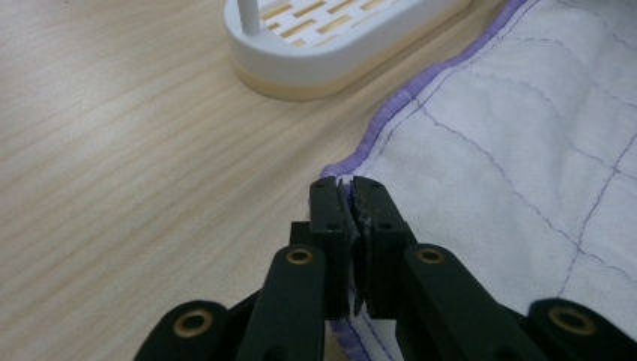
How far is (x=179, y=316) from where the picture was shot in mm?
58

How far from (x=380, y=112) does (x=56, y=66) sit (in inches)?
6.23

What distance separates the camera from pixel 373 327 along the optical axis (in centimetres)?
8.4

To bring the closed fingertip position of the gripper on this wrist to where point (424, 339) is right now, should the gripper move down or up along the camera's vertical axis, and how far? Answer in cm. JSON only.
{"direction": "down", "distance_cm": 2.4}

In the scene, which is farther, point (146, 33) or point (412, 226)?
point (146, 33)

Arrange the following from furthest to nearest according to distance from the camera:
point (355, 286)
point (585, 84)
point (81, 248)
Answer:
point (585, 84) → point (81, 248) → point (355, 286)

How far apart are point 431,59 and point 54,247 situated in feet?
0.601

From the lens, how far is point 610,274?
102mm

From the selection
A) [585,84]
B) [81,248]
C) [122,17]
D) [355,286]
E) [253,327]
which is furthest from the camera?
[122,17]

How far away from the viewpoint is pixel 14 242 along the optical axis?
0.365ft

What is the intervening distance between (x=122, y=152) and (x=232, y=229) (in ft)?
0.195

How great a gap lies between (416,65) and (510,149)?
2.70 inches

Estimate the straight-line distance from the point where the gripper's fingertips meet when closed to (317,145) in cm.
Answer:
3.5

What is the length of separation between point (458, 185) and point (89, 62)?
18.0 centimetres

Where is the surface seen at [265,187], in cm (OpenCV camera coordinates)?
(-2.1, 0.3, 12.7)

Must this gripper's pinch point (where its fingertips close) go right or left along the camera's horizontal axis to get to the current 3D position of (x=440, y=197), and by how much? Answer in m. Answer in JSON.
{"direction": "right", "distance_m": 0.030}

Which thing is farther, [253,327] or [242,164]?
[242,164]

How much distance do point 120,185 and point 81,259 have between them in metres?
0.029

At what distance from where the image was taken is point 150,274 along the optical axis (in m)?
0.108

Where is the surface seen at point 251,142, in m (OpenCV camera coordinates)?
(-0.028, -0.016, 0.138)

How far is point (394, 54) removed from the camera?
0.169 metres

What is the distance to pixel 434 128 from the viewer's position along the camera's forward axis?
13.0 cm

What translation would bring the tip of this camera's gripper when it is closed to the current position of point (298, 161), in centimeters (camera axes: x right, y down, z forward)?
(-1.8, -1.5, 2.0)

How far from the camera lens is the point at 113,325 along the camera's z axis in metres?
0.099

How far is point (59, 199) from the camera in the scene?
121 mm

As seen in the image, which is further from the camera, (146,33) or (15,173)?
(146,33)

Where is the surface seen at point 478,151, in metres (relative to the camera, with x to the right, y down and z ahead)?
(0.060, -0.011, 0.121)
